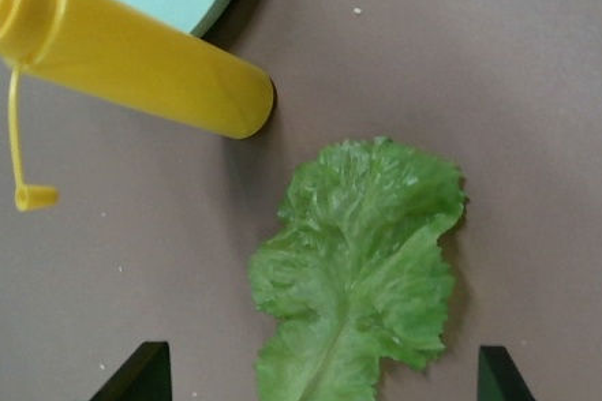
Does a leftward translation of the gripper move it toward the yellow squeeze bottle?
yes
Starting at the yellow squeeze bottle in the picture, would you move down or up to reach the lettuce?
down
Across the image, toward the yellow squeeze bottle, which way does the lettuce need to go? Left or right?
left
